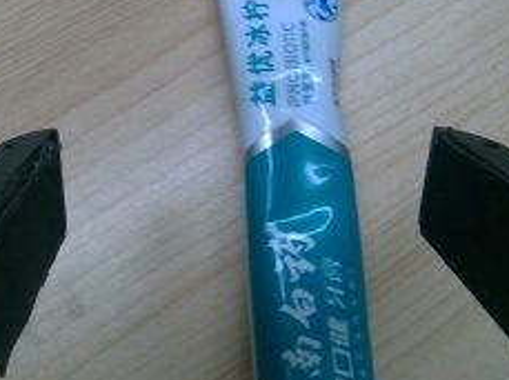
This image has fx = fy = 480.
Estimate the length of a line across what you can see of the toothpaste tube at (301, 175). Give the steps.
Real size: about 3.1 cm
Endpoints: (247, 180), (351, 172)
Size in pixels = sqrt((351 - 247)^2 + (180 - 172)^2) = 104 px
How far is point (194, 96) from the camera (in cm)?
16.8
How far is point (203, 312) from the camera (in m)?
0.151
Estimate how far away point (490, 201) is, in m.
0.079
